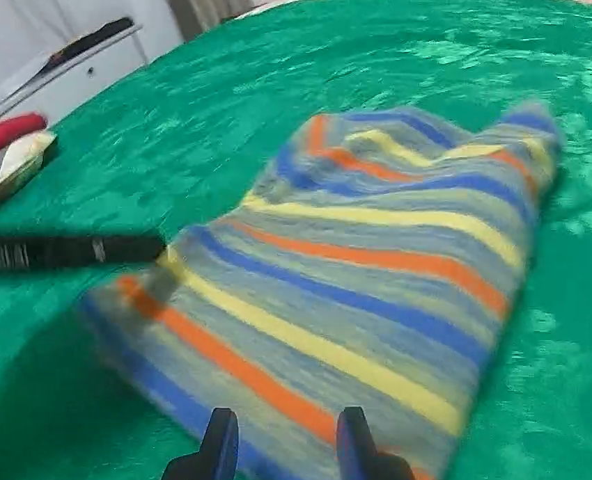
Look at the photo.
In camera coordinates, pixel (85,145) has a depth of 580 mm.
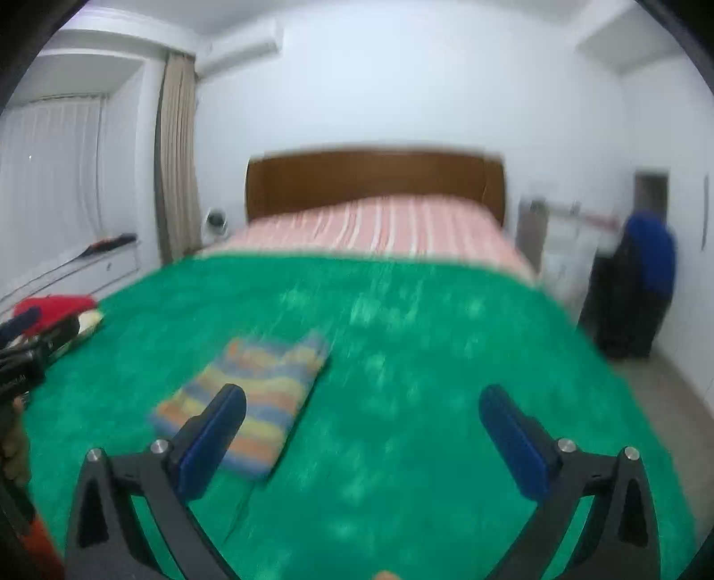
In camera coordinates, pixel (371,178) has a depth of 1736 mm.
